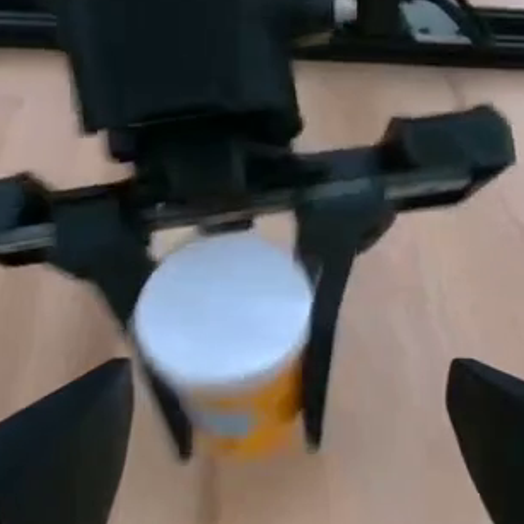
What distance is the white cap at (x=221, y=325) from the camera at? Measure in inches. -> I'd estimate 5.3 in.
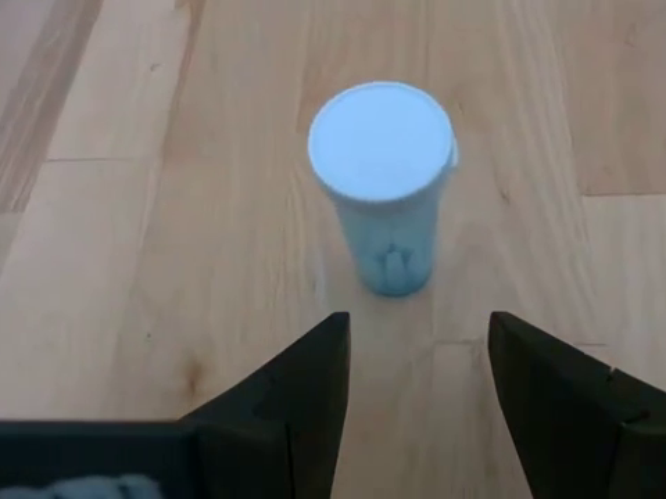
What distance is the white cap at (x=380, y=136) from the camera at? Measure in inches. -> I'd estimate 3.1 in.
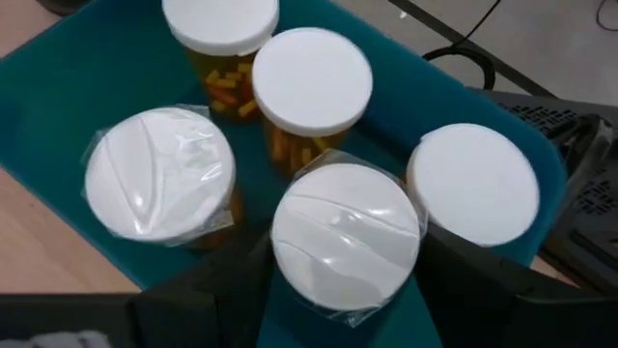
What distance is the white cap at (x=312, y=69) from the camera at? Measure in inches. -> I'd estimate 4.6 in.
